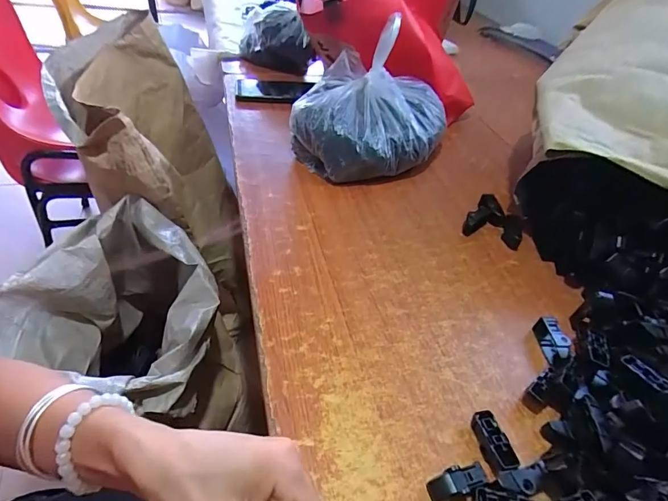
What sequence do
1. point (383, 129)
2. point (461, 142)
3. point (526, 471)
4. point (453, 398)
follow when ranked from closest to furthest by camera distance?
point (526, 471)
point (453, 398)
point (383, 129)
point (461, 142)

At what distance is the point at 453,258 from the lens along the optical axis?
1.605ft

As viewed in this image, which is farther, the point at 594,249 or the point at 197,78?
the point at 197,78

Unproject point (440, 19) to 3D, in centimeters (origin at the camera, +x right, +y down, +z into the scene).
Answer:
(19.8, -43.0, 72.4)

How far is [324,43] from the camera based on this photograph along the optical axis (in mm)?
632

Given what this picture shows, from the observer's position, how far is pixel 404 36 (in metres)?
0.584

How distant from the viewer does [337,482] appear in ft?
0.965

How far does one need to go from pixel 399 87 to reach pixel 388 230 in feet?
0.789

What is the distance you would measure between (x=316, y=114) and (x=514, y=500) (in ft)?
1.584

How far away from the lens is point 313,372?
357 mm

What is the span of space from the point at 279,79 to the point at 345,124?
0.366 metres

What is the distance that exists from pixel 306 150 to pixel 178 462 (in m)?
0.462

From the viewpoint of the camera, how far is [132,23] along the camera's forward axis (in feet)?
2.525

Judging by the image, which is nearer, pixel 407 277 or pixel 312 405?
pixel 312 405

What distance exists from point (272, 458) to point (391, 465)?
14.5cm

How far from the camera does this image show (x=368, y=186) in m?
0.579

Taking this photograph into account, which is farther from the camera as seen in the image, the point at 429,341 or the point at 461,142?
the point at 461,142

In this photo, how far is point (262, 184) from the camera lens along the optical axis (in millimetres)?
538

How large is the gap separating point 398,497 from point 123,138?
0.566m

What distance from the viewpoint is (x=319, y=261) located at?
0.454m

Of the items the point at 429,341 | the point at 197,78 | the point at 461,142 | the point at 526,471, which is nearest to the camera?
the point at 526,471

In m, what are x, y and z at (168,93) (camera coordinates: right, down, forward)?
(-0.357, -0.338, 0.835)

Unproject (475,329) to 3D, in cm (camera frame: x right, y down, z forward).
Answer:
(15.1, 8.4, 41.3)
